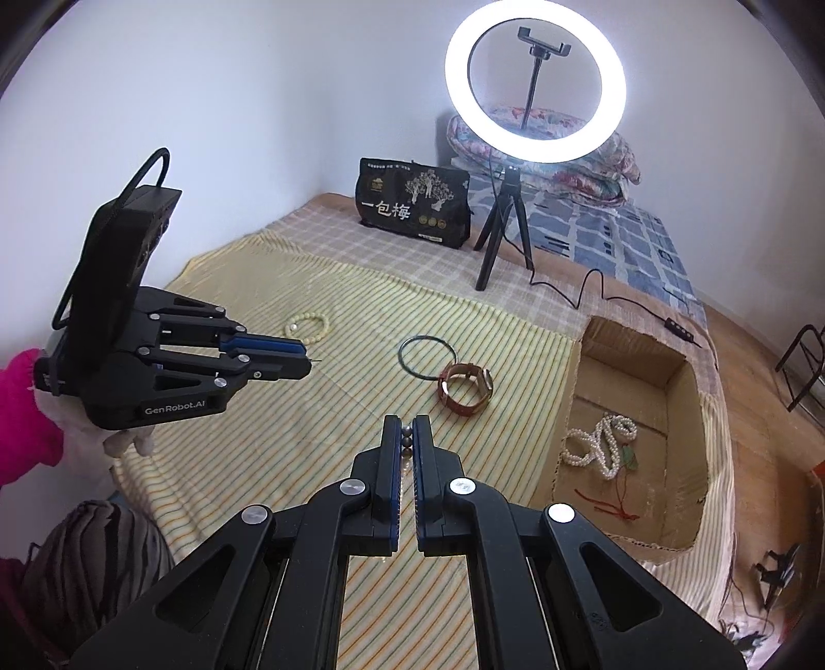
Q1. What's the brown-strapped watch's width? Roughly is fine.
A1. about 6 centimetres

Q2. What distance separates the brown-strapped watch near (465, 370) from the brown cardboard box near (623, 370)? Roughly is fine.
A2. about 22 centimetres

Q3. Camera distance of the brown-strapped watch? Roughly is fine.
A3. about 34 centimetres

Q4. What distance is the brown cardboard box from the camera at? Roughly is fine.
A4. about 35 centimetres

